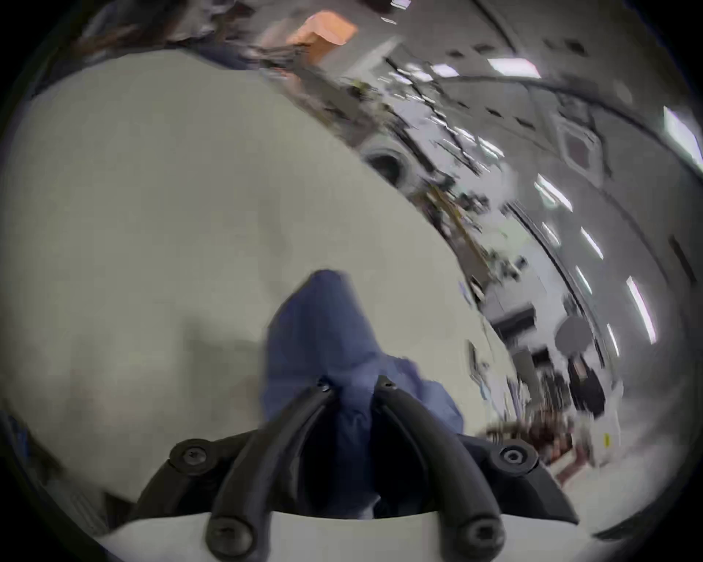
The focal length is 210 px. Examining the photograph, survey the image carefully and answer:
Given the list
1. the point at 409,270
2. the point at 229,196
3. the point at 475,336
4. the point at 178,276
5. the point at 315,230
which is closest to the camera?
the point at 178,276

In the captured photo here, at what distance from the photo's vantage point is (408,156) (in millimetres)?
1335

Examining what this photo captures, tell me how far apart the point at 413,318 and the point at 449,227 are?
4900mm

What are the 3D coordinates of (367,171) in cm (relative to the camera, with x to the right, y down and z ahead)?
(6.9, -50.0, 86.4)

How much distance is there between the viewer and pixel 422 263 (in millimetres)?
734

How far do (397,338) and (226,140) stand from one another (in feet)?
1.66

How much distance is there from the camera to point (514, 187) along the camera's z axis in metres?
5.16

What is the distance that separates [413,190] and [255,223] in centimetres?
160.6

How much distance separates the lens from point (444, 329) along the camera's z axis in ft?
1.96

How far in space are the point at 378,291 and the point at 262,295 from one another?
0.25 metres

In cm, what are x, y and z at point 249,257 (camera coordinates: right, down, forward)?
(-12.6, -3.0, 23.8)

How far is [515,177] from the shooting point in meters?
4.93

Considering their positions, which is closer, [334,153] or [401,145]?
[334,153]

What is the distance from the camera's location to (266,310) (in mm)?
225

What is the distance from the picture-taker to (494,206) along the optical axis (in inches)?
228.97

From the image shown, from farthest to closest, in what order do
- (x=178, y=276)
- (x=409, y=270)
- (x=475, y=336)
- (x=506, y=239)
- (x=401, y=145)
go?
(x=506, y=239)
(x=401, y=145)
(x=475, y=336)
(x=409, y=270)
(x=178, y=276)

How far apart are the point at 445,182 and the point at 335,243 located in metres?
2.20

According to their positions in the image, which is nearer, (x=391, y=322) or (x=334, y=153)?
(x=391, y=322)

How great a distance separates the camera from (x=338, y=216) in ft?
1.46

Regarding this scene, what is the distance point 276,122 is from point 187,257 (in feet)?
1.74

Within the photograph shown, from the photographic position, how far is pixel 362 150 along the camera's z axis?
132.5 centimetres

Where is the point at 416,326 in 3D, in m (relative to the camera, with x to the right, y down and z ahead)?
(0.154, 0.108, 0.474)

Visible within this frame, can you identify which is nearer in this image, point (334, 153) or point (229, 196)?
point (229, 196)
